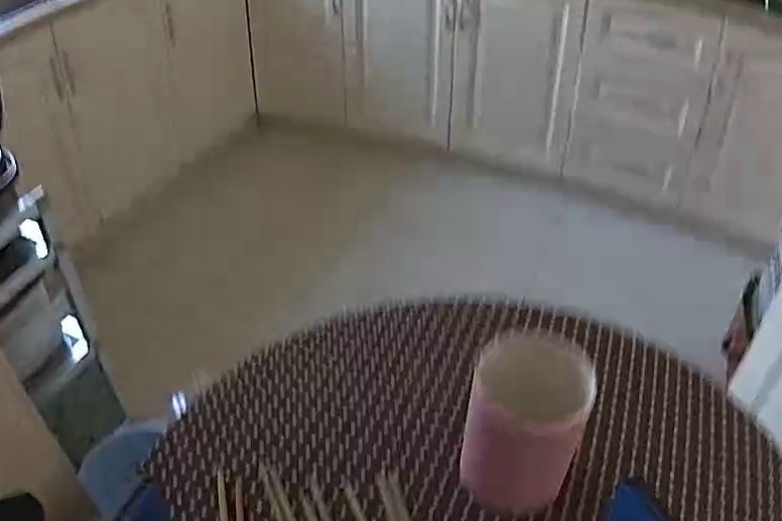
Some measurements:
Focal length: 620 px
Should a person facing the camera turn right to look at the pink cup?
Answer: no
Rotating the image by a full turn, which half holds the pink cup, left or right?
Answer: right
